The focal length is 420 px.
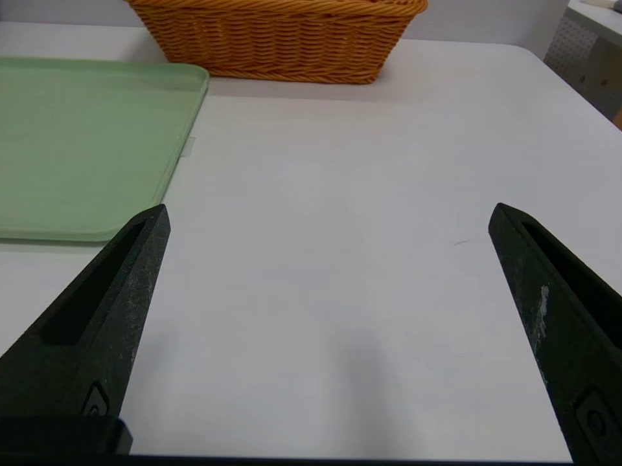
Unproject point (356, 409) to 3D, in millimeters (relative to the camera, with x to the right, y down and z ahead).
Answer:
(20, 80, 190)

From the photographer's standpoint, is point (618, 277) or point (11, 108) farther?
point (11, 108)

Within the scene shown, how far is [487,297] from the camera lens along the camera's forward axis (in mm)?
244

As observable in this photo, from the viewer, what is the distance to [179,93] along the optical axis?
40.9 centimetres

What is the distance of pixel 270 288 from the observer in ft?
0.781

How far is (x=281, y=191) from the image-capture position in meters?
0.306

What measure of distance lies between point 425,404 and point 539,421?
51 millimetres

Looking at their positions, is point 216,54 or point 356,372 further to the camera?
point 216,54

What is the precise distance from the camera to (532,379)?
20.8 cm

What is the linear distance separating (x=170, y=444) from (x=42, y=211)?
18.6 centimetres

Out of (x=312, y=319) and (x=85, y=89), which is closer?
(x=312, y=319)

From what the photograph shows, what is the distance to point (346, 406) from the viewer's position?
19.0 cm

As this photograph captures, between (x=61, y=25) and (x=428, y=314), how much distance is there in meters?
0.598

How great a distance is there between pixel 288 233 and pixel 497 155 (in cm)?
20.5

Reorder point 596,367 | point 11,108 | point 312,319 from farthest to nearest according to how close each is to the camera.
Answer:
1. point 11,108
2. point 312,319
3. point 596,367

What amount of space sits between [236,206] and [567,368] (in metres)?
0.235

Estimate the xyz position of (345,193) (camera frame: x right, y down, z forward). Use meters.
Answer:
(0.024, -0.029, 0.310)

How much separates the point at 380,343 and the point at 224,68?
34.5 centimetres

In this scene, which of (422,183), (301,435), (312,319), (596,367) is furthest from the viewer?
(422,183)

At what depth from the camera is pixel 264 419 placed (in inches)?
7.22

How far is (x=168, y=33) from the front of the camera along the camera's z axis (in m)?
0.403

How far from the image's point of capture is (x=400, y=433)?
183mm

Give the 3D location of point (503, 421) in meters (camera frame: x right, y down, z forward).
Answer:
(0.086, 0.085, 0.191)
